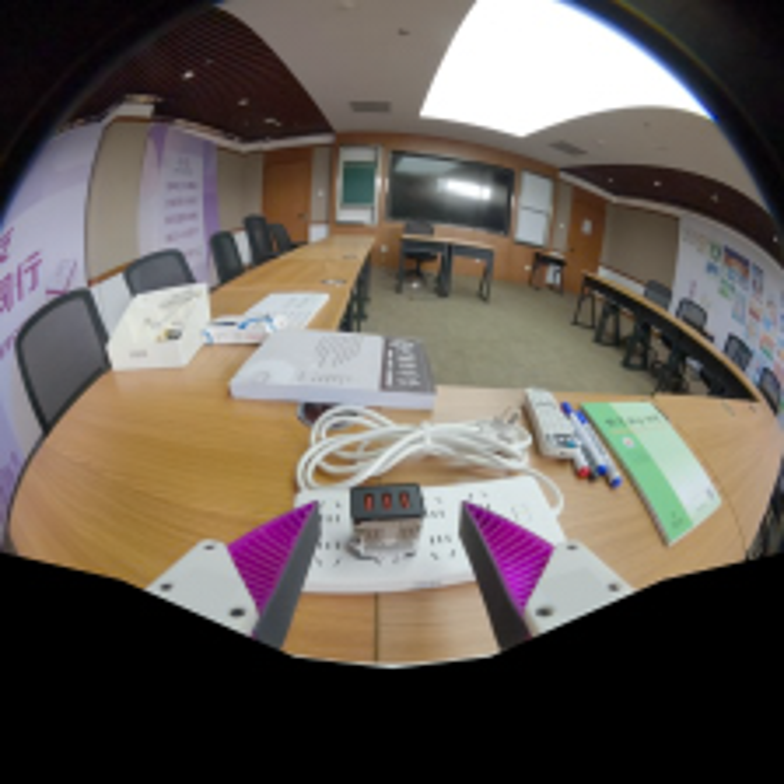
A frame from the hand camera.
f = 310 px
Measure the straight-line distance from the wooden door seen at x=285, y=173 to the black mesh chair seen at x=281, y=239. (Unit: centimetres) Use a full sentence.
The distance of the wooden door seen at x=285, y=173 from the black mesh chair seen at x=281, y=239 is about 289.2 cm.

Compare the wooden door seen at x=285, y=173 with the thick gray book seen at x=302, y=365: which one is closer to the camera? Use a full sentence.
Weighing the wooden door seen at x=285, y=173 against the thick gray book seen at x=302, y=365 for camera distance, the nearer is the thick gray book.

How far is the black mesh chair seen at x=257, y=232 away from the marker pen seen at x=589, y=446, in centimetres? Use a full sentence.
The marker pen seen at x=589, y=446 lies at a distance from the black mesh chair seen at x=257, y=232 of about 262.7 cm.

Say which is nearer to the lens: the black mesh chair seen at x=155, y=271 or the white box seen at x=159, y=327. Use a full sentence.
Depth-wise, of the black mesh chair seen at x=155, y=271 and the white box seen at x=159, y=327, the nearer is the white box.

